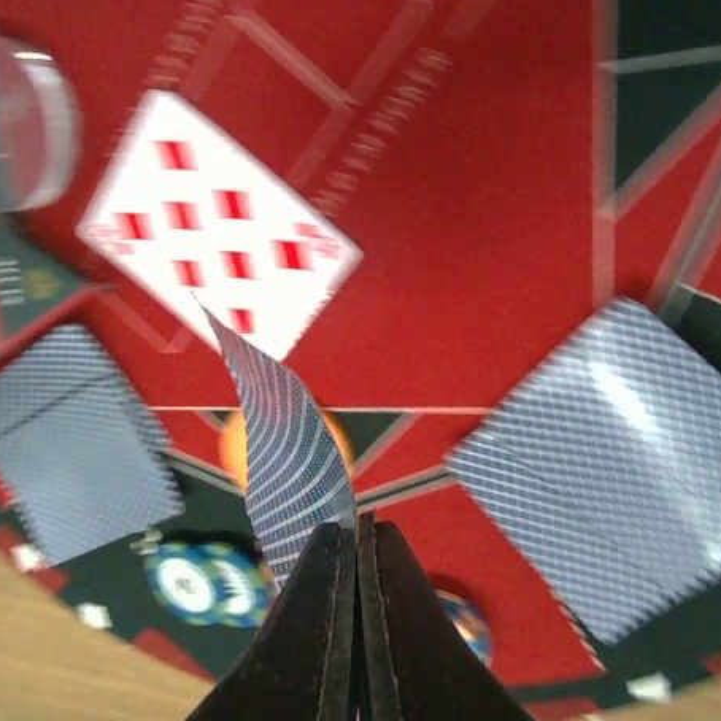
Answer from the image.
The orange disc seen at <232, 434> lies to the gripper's left.
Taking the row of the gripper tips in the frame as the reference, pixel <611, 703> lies below it.
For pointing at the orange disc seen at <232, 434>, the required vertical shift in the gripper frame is down.
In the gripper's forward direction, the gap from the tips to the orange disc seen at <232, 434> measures 12.3 centimetres.
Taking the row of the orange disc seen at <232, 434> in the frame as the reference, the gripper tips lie below it.
